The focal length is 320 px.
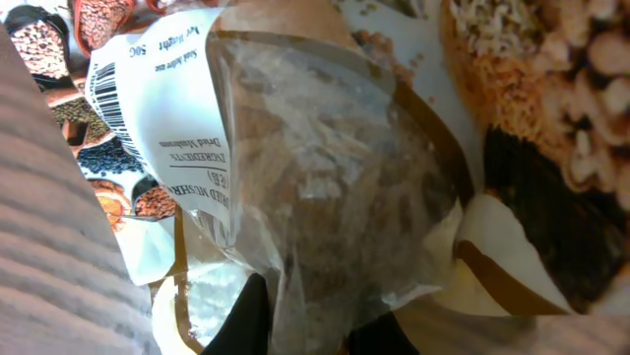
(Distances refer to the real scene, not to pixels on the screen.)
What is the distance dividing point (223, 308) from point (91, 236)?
0.180 ft

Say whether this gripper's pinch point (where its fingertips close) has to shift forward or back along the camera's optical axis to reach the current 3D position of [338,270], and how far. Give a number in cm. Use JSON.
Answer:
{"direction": "back", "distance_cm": 2.5}

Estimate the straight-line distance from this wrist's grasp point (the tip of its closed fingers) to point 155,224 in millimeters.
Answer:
58

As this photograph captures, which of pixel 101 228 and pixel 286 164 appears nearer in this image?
pixel 286 164

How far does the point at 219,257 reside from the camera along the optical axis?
10.4cm

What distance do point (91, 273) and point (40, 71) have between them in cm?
7.1

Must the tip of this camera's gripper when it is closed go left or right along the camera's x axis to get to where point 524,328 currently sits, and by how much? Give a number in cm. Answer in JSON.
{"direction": "right", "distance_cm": 9.5}

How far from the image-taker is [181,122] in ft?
0.27

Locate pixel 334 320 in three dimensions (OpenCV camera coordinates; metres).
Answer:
(0.004, 0.030, 0.067)

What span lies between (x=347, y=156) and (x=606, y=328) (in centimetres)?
16.9

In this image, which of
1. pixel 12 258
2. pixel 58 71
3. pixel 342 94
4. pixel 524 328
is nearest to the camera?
pixel 342 94

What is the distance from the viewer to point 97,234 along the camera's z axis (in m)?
0.11

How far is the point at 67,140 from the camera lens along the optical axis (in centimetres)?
10.3

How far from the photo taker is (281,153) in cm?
7.1

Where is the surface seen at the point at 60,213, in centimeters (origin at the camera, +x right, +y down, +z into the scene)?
(-9.0, 1.2, 11.1)

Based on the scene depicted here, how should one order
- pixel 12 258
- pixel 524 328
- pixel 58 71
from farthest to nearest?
pixel 524 328
pixel 12 258
pixel 58 71

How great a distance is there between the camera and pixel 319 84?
0.07 meters

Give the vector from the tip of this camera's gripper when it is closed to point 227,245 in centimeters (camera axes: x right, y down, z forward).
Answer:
(-2.6, -1.4, 0.1)

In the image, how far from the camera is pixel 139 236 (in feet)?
0.36

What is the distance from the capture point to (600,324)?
0.483 feet

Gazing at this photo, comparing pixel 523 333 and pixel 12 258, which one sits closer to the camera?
pixel 12 258

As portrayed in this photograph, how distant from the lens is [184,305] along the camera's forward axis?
0.12 meters

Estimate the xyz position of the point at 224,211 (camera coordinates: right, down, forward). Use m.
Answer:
(-0.026, 0.010, 0.091)

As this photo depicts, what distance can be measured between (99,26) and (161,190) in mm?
49

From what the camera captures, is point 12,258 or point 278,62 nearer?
point 278,62

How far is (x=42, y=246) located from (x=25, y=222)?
10 mm

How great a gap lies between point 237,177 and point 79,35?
60 mm
